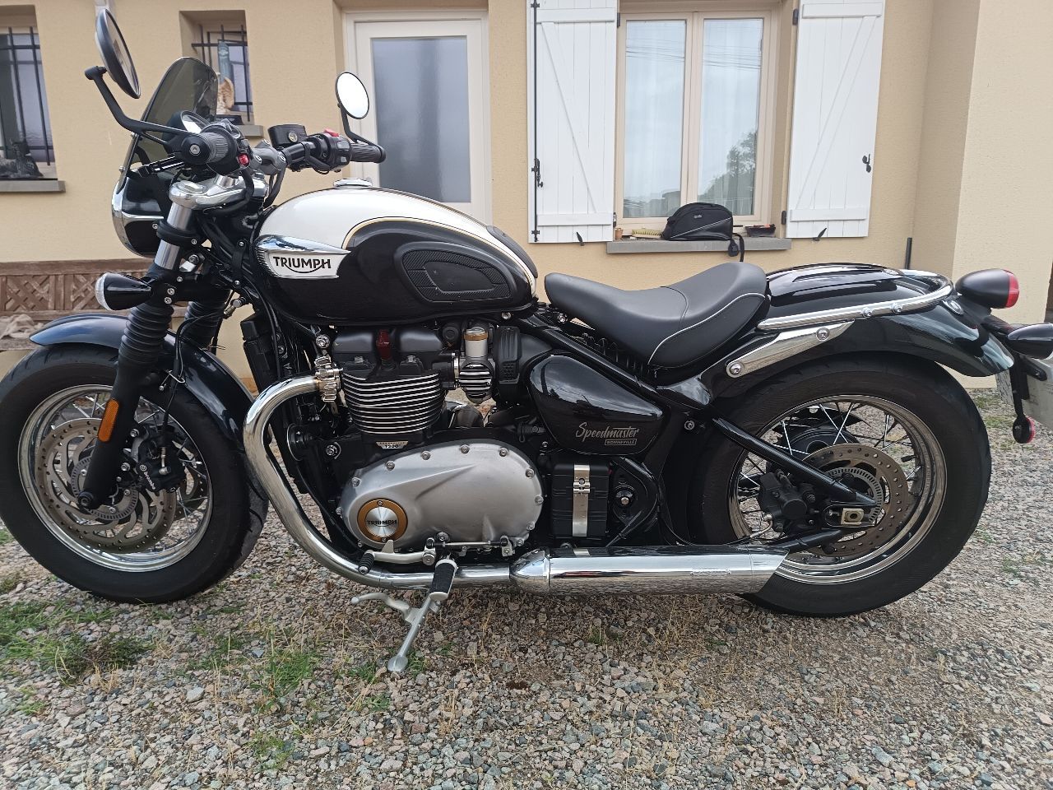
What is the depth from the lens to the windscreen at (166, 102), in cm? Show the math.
Edges: (203, 62), (148, 162)
Real size across the view ≈ 20.8 cm
Size in pixels = √((203 − 148)² + (162 − 62)²) = 114 px
Focal length ≈ 730 px
Distance = focal length × real size / size in pixels = 730 × 20.8 / 114 = 133.2 cm
